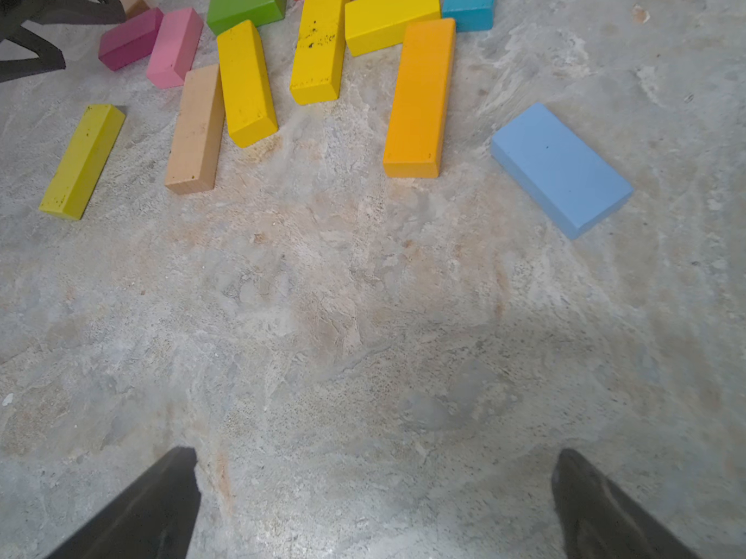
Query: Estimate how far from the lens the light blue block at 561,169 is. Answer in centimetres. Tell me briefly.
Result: 17 cm.
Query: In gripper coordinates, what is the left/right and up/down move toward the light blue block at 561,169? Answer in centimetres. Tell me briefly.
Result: Move 9 cm to the right and 4 cm up.
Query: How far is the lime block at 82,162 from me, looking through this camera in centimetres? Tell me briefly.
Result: Close to 28 cm.
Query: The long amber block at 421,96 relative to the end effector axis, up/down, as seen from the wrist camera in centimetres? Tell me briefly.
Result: Go 7 cm up.
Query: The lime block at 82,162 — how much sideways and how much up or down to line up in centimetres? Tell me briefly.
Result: Translate 22 cm to the left and 2 cm up.
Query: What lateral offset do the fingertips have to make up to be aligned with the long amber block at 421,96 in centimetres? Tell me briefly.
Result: About 3 cm to the right, I think.
